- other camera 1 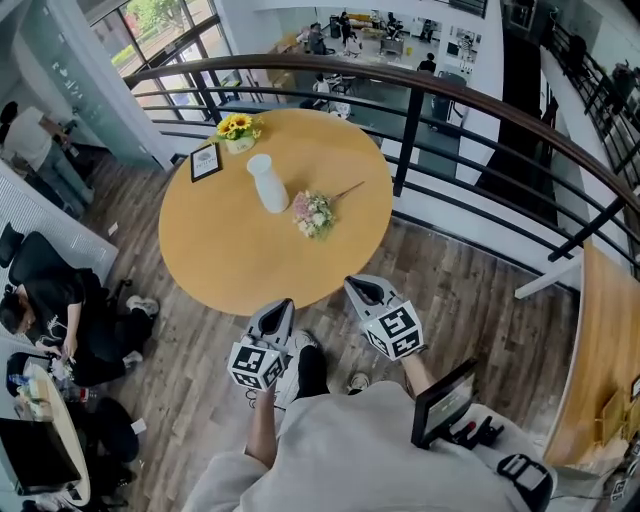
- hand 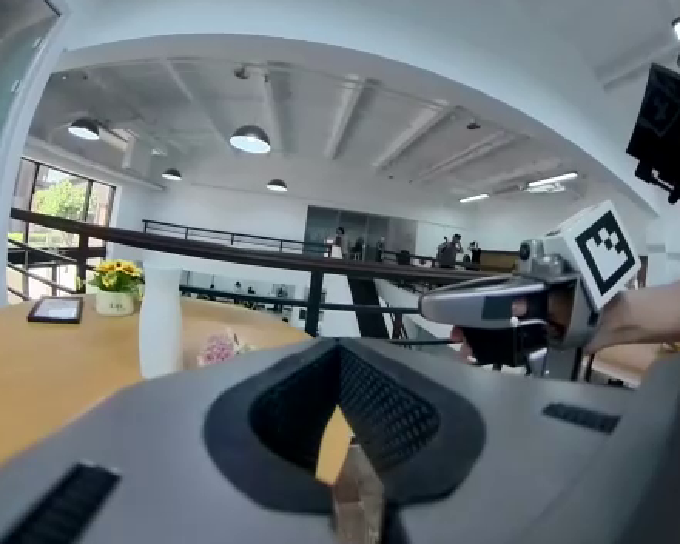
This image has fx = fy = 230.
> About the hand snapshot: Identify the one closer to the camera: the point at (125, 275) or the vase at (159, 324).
The vase at (159, 324) is closest.
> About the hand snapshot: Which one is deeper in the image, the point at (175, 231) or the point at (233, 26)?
I think the point at (175, 231).
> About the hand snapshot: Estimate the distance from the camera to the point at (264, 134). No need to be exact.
The camera is 7 feet from the point at (264, 134).
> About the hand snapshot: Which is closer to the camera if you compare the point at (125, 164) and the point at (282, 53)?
The point at (282, 53), by the look of it.
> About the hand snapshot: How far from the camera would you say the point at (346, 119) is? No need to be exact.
Approximately 12 feet.
